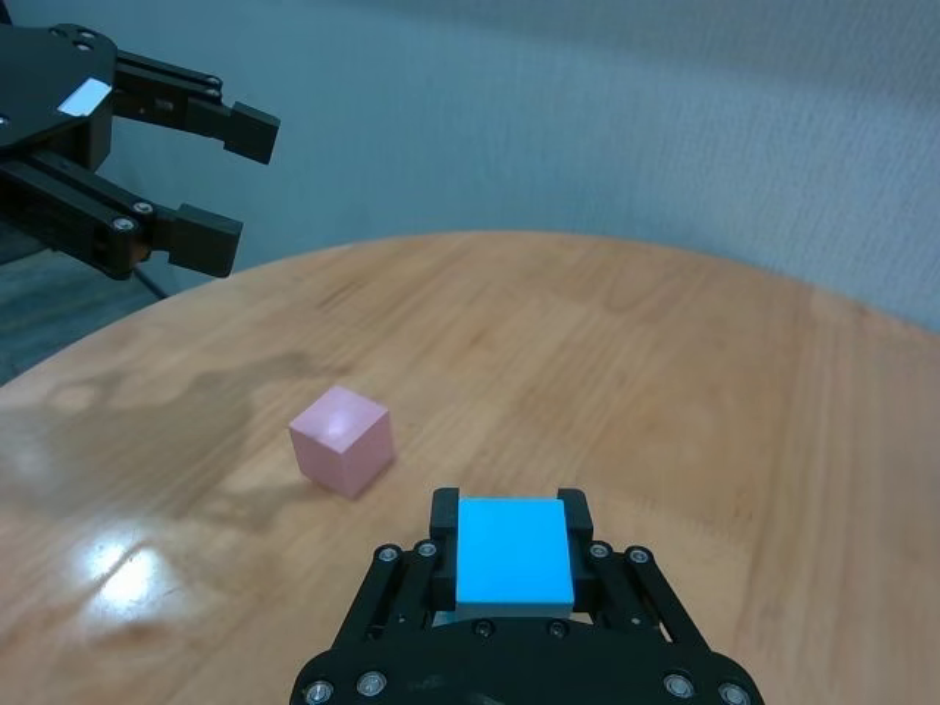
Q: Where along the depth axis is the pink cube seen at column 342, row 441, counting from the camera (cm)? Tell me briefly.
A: Around 23.2 centimetres.
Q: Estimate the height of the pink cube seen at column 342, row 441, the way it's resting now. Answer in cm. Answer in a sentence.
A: I'd say 3.0 centimetres.
